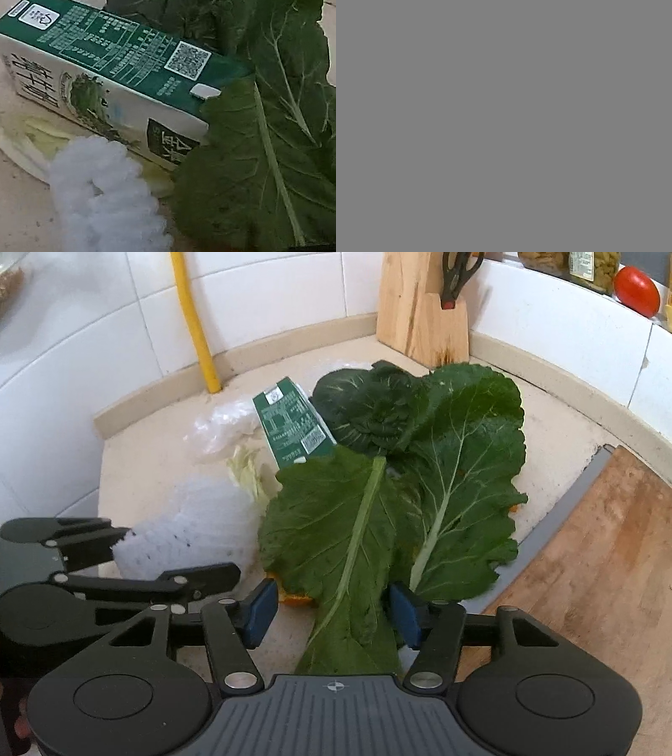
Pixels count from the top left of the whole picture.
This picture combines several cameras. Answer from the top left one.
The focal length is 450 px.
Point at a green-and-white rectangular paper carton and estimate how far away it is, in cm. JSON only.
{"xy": [114, 66], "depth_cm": 20.3}
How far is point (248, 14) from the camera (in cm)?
26.0
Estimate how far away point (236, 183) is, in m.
0.168
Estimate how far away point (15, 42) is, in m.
0.219
